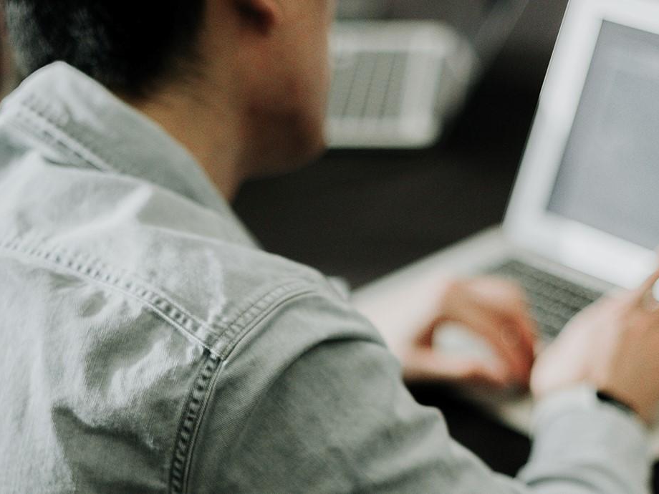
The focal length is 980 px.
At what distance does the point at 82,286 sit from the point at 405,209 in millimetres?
659

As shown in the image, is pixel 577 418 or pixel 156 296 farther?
pixel 577 418

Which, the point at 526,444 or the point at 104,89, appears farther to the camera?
the point at 526,444

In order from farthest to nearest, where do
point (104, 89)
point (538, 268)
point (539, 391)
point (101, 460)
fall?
point (538, 268) > point (539, 391) > point (104, 89) > point (101, 460)

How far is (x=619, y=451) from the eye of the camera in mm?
710

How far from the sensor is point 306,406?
52 cm

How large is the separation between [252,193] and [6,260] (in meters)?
0.66

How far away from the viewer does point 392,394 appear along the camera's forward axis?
1.84ft

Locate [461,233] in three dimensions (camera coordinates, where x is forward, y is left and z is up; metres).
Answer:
(1.11, -0.15, 0.02)

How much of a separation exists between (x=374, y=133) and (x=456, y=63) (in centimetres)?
21

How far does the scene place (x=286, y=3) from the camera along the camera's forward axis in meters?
0.71

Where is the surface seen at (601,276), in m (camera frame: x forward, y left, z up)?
(1.00, -0.27, -0.03)

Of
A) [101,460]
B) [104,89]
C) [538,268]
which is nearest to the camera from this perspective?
[101,460]

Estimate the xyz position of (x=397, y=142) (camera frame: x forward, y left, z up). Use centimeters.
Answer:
(126, -9, 13)

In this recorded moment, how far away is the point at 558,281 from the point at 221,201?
1.47 feet

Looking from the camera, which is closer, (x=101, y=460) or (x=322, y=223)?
(x=101, y=460)

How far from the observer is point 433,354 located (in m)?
0.88

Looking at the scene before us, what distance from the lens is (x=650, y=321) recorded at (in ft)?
2.71

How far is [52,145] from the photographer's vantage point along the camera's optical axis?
627mm

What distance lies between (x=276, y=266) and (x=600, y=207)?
1.75 feet

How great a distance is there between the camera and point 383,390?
0.56 meters

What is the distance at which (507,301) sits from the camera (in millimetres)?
886

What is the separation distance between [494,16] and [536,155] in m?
0.47
